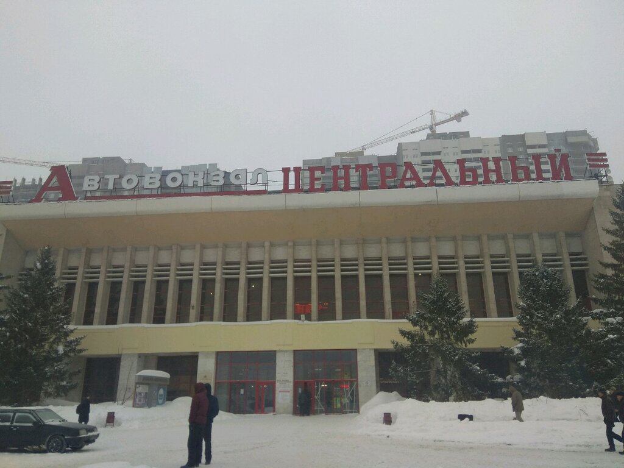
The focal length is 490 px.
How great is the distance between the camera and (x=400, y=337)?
35.0 metres

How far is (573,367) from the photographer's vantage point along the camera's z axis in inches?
1054

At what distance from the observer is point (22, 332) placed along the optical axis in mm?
29734

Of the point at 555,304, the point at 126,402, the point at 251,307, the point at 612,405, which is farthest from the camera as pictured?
the point at 251,307

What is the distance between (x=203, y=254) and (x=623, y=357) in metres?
30.4

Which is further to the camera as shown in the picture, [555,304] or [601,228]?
[601,228]

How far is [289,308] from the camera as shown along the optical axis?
3866 cm

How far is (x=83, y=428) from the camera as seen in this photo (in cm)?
1521

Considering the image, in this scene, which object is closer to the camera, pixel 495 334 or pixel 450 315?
pixel 450 315

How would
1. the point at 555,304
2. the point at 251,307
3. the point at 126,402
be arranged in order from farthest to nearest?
the point at 251,307 > the point at 126,402 > the point at 555,304

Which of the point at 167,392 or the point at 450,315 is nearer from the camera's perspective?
the point at 450,315

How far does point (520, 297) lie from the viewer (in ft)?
97.8

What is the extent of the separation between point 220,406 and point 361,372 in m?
10.2

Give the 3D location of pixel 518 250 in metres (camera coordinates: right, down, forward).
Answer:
(16.72, 1.31, 39.72)

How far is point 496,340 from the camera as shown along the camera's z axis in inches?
1383

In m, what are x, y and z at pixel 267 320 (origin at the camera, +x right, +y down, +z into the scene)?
(-3.46, 6.75, 38.34)

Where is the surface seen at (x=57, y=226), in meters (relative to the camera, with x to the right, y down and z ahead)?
(-20.95, -0.63, 40.34)

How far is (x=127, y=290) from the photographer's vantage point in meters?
40.4

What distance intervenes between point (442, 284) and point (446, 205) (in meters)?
10.3

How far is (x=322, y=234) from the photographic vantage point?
131 feet

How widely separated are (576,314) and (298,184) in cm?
2183

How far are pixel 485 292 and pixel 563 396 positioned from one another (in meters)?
12.8

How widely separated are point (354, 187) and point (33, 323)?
24672mm
